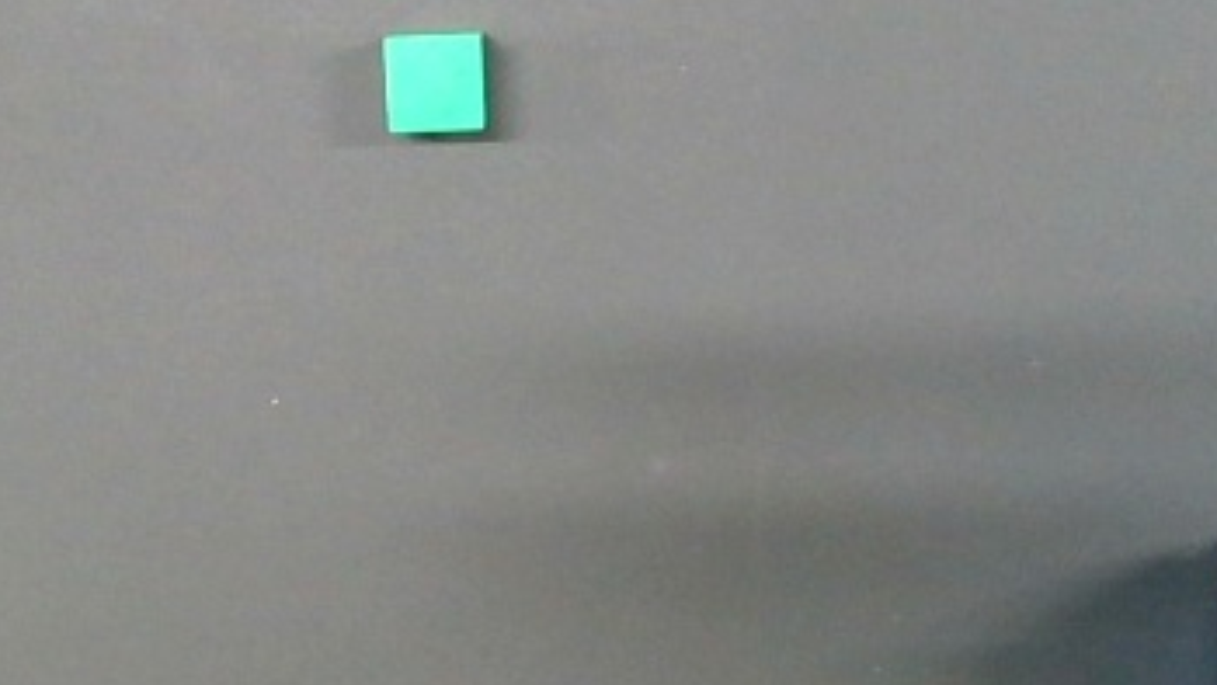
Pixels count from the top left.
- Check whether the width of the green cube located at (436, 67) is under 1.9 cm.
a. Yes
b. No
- b.
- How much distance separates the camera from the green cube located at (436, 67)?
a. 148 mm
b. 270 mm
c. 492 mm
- c.
